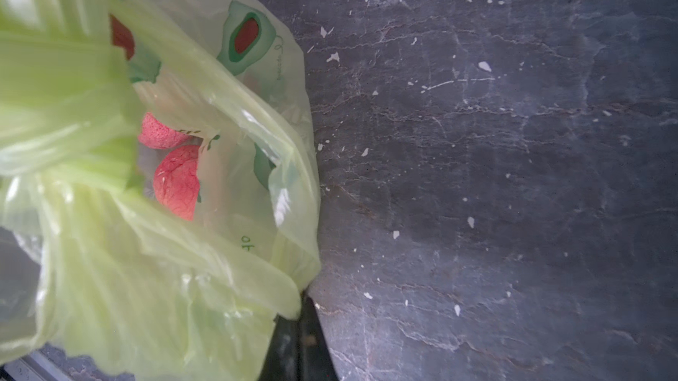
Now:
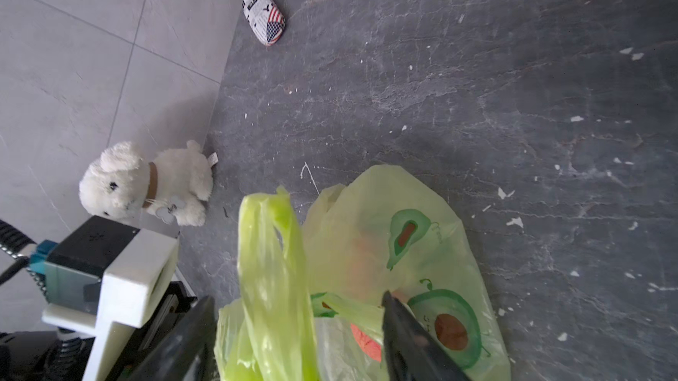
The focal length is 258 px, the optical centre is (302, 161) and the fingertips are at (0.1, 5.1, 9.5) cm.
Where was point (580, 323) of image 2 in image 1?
[378, 135]
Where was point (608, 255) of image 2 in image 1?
[397, 70]
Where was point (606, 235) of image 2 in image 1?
[397, 53]
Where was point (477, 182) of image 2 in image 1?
[303, 24]
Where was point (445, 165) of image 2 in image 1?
[275, 12]
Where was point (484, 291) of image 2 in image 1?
[311, 130]
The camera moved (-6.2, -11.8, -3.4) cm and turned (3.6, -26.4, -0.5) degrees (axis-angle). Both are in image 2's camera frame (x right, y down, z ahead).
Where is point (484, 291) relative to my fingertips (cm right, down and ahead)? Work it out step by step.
Match in image 1: (311, 130)
Lens distortion: small
Without the rotation = (311, 130) rotated by (-3.6, 26.4, 0.5) degrees = (441, 144)
Parallax in y = 144 - 291 = -147 px
Pixels from centre = 144 - 161 = -17 px
Depth = (focal length * move down - pixels from centre * move ahead) / parallax = (258 * (-11.8) - (-17) * (-3.4)) / (-147) = (-3044.4 - 57.8) / (-147) = -3102.2 / (-147) = 21.1 cm
Right of the camera ≈ 15.0 cm
Down from the camera ≈ 10.0 cm
Offset = (right, down, depth) - fingertips = (15.0, 10.0, 21.1) - (0.1, 5.1, 9.5) = (14.9, 4.9, 11.6) cm
If I closed now, would that point be between the fingertips? no
